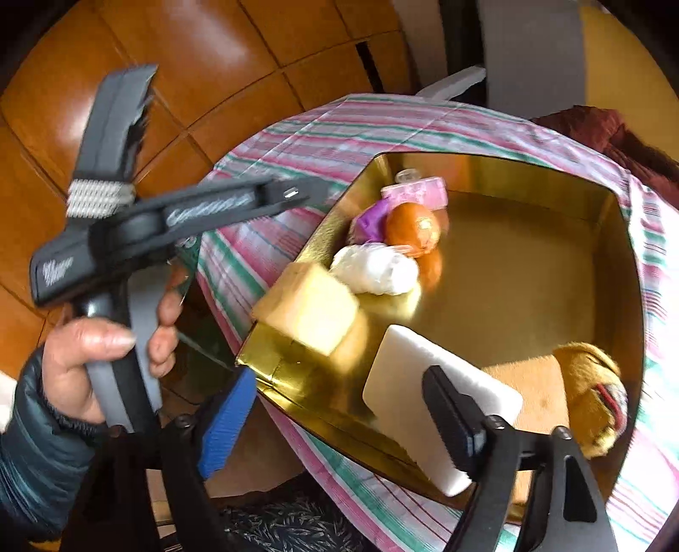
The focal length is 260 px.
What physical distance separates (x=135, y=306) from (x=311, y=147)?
0.480 m

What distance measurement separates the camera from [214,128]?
611mm

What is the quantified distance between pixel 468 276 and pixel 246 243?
296 mm

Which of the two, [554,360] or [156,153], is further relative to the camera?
[156,153]

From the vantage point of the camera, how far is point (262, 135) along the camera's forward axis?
0.640m

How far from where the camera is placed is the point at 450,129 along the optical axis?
1.105 ft

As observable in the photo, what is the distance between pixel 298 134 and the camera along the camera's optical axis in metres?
0.540

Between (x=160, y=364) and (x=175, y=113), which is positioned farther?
(x=175, y=113)

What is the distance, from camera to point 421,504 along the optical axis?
0.426 ft

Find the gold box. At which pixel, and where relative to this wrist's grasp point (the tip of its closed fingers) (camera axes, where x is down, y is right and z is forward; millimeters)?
[552,272], offset (-59, 188, 44)

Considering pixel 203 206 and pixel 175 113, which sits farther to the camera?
pixel 175 113

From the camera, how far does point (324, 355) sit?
22.0cm

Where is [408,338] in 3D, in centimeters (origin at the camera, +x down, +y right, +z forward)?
(2.3, 4.0, 14.3)

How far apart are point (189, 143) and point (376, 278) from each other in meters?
0.753

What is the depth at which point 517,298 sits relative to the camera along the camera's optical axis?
17.8 cm

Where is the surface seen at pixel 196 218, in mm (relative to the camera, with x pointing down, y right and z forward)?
(-29, -52, 82)

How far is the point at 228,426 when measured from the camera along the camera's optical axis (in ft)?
0.277

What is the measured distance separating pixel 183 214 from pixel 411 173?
0.261m
